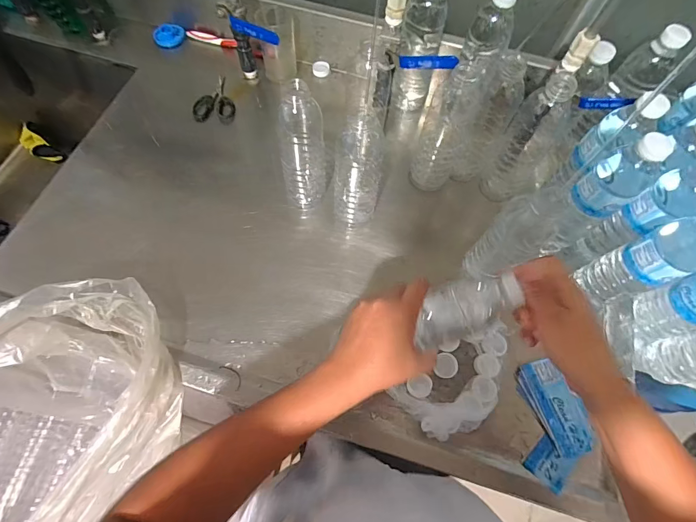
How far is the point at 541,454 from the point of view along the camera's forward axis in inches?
17.94

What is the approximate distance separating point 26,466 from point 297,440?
25.47 inches

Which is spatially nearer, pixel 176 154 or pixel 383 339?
pixel 383 339

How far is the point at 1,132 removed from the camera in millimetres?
1026

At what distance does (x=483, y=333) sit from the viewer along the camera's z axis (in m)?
0.503

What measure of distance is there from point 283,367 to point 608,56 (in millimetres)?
601

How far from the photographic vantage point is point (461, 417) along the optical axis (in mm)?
458

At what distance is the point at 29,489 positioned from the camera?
0.648 metres

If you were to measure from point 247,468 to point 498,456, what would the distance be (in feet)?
1.020

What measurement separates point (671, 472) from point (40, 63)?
46.26 inches

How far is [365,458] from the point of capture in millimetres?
446

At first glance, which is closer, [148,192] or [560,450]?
[560,450]

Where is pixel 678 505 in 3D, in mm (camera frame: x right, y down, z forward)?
(243, 179, 274)

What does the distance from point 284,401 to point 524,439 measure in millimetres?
321

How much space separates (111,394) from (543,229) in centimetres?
55.6

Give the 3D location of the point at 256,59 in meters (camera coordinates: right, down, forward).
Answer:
(-0.165, -0.364, 0.676)

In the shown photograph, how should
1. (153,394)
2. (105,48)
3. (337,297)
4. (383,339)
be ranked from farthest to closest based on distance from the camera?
(105,48) → (337,297) → (153,394) → (383,339)

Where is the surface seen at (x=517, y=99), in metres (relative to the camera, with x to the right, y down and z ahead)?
(0.217, -0.206, 0.476)

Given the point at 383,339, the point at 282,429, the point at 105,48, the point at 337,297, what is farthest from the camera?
the point at 105,48

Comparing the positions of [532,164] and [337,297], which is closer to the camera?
[337,297]

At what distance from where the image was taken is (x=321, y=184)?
1.936ft

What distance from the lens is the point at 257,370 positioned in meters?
0.488

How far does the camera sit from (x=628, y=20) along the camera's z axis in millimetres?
570
